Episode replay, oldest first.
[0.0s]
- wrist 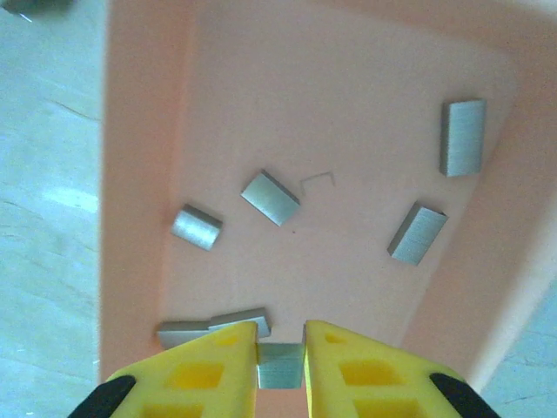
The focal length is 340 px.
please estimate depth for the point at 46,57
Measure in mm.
122
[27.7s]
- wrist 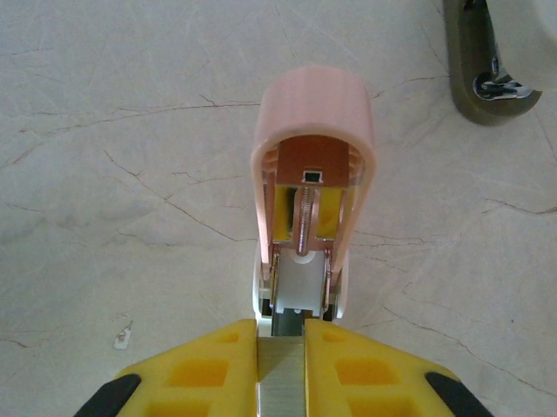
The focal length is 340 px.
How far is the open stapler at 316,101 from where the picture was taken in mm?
56
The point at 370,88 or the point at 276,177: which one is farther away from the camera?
point at 370,88
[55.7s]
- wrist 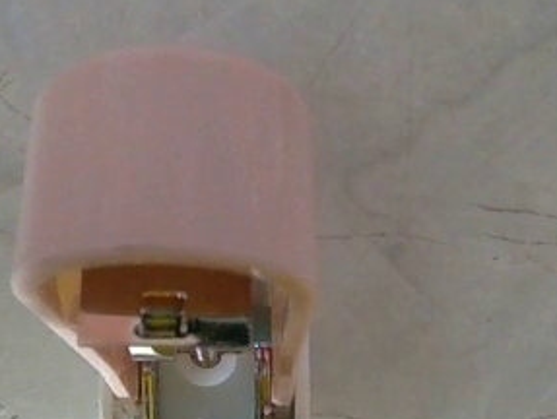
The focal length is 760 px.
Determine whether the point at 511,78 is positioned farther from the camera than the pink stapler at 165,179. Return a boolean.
true
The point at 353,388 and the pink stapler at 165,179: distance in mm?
84
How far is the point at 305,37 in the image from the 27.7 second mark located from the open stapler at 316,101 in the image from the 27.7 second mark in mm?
86
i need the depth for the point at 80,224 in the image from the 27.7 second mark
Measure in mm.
128
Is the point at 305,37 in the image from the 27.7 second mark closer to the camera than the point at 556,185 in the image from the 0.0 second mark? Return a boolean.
false
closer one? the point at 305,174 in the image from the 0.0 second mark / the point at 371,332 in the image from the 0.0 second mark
point at 305,174 in the image from the 0.0 second mark
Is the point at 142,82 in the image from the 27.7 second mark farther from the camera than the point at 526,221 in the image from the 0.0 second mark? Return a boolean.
true
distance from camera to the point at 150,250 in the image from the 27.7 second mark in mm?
126
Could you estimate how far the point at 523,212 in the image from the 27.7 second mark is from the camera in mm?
119
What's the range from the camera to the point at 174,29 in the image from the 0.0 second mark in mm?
116
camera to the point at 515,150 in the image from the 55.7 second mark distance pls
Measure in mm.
117
